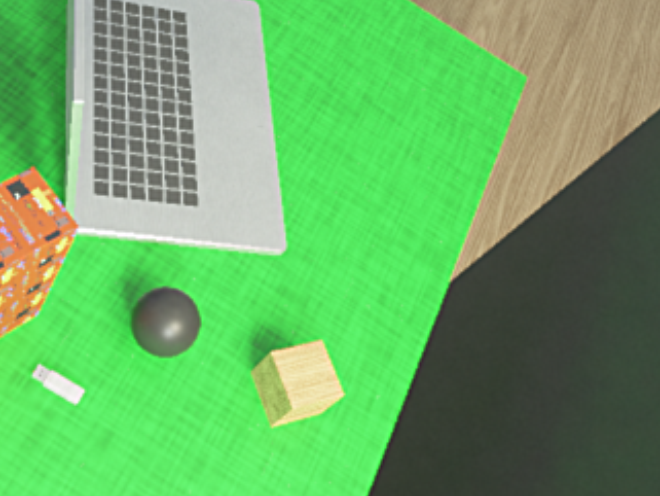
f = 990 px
Q1. Could you tell me how far apart the point at (79, 54) and the point at (255, 13) really are?
A1. approx. 43.6 centimeters

Q2. Would you say the point at (144, 116) sits under 170 centimeters away from the camera?
A2. yes

Q3. In three-dimensional space, how far apart are the point at (118, 7) and the point at (144, 116)?
A3. approx. 14.9 centimeters

Q4. please estimate depth for the point at (79, 54)
A4. approx. 79.2 centimeters

Q5. Where along the depth axis is the point at (325, 276), counting from the camera?
A5. approx. 107.1 centimeters

